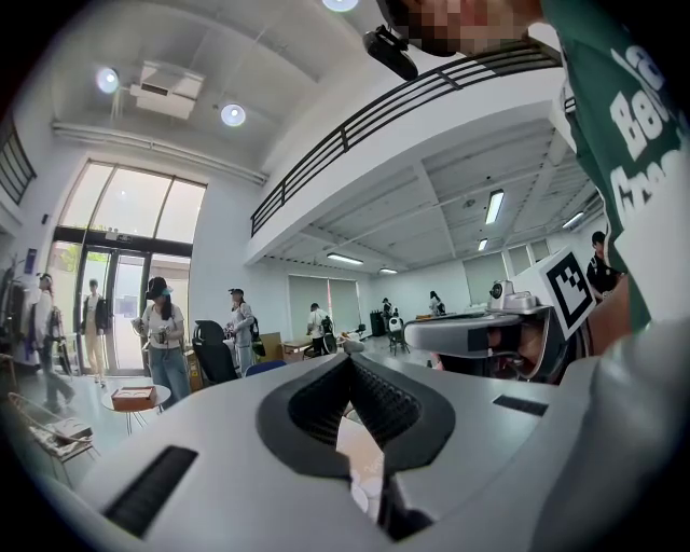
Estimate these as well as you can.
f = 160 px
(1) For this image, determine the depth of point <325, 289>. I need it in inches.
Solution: 207.9 in
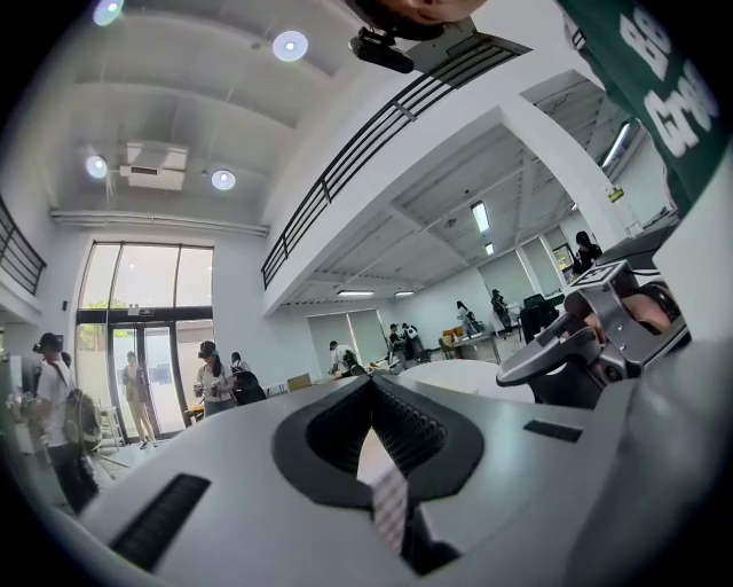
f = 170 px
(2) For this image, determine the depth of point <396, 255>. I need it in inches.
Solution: 141.0 in
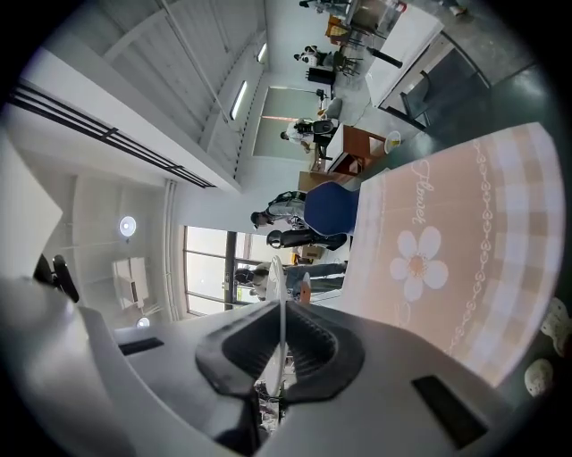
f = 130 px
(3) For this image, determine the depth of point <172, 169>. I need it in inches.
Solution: 86.2 in
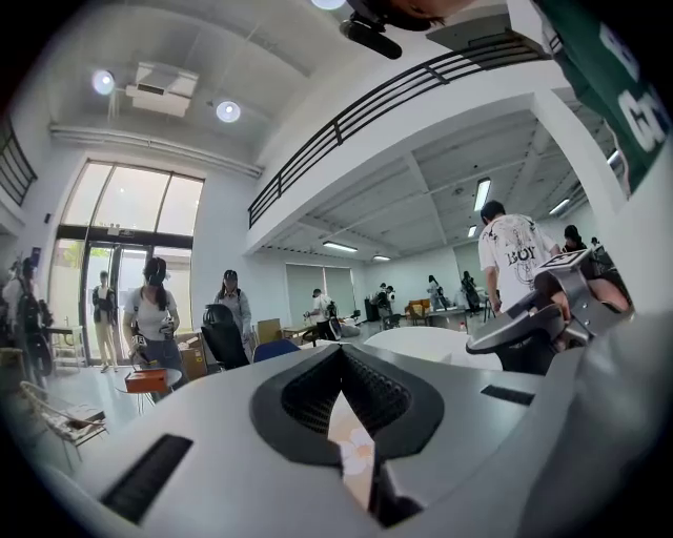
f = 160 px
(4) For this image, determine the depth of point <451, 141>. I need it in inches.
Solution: 53.3 in
